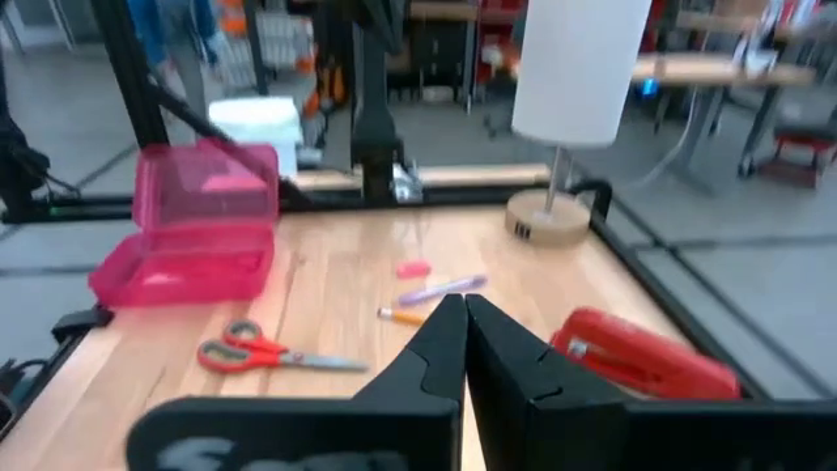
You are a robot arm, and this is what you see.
Am I, at my fingertips, closer than 90 centimeters to the red-handled scissors? Answer in JSON. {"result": true}
What direction, left or right, puts the gripper in line with the orange pencil? Answer in JSON. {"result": "left"}
How far vertically does the orange pencil sit from the gripper's forward line, in the gripper's own frame, in centimetres? Answer in JSON. Use signs: + is up. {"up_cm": -22.4}
How much more must the gripper move forward for its fingers to be level with the orange pencil, in centimetres? Answer in JSON. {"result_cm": 36.9}
